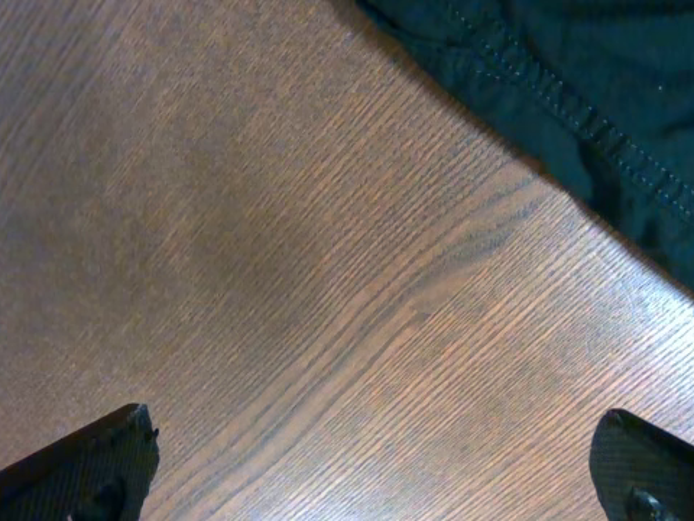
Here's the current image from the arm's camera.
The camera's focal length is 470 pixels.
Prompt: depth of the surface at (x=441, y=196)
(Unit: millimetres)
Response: About 187 mm from the camera.

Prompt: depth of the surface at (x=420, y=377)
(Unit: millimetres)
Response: About 203 mm from the camera.

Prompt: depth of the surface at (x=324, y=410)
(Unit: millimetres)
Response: About 214 mm from the camera.

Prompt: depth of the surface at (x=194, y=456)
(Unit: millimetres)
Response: About 232 mm from the camera.

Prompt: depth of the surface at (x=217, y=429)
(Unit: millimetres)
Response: About 227 mm from the camera.

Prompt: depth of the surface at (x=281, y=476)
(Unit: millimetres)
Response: About 225 mm from the camera.

